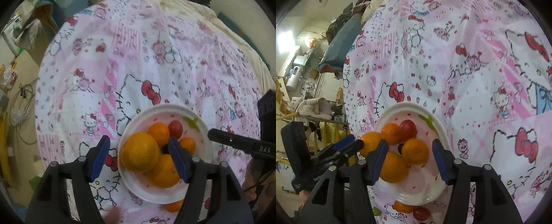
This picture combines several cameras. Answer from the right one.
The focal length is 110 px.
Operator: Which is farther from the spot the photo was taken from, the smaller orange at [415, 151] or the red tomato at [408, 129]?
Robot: red tomato
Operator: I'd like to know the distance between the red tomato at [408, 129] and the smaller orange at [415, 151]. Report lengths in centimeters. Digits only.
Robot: 4.0
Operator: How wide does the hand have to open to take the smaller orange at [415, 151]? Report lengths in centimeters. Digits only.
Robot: 4.3
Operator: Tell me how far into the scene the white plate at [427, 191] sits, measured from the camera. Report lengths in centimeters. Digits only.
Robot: 14.1
